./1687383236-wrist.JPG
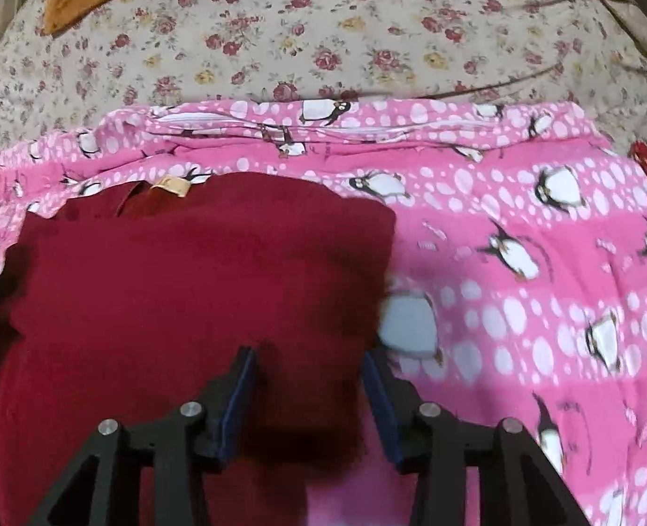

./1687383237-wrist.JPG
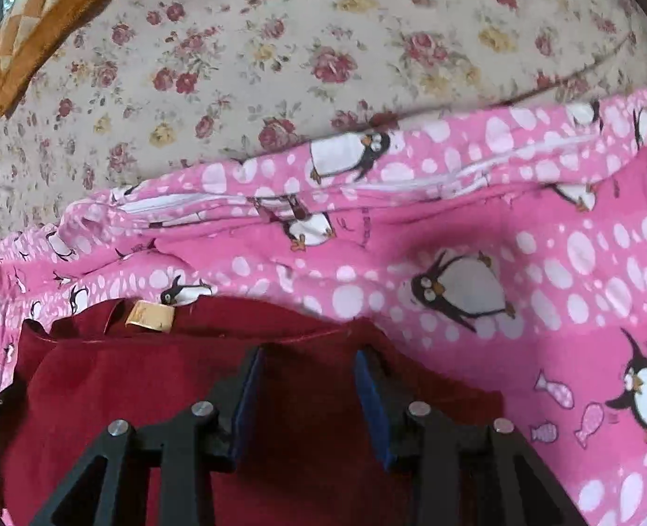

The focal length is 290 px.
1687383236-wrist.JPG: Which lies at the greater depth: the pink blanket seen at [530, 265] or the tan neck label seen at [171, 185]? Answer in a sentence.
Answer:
It's the tan neck label.
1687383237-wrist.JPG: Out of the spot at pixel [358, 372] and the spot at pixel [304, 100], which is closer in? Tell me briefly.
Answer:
The spot at pixel [358, 372], I think.
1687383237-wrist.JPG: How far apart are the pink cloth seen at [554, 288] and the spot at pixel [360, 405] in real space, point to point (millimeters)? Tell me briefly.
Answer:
Looks like 118 mm.
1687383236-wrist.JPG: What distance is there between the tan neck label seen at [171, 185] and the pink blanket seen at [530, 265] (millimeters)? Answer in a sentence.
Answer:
The distance is about 320 mm.
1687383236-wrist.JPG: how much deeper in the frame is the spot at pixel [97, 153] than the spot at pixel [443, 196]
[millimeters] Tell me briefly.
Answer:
47 mm more distance.
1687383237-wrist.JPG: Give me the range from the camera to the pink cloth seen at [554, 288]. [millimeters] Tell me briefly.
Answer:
Estimated at 116 mm.
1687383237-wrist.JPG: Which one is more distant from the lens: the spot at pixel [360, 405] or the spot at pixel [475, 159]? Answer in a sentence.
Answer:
The farther one is the spot at pixel [475, 159].
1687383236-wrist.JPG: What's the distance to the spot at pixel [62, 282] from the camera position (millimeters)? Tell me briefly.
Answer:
Estimated at 161 mm.
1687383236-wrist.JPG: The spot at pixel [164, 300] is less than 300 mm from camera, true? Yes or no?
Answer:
yes
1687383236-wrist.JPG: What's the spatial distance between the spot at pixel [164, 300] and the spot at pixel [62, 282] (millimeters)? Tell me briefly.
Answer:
Just about 121 mm.
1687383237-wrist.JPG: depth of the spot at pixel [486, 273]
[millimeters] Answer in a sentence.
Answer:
That's 137 mm.
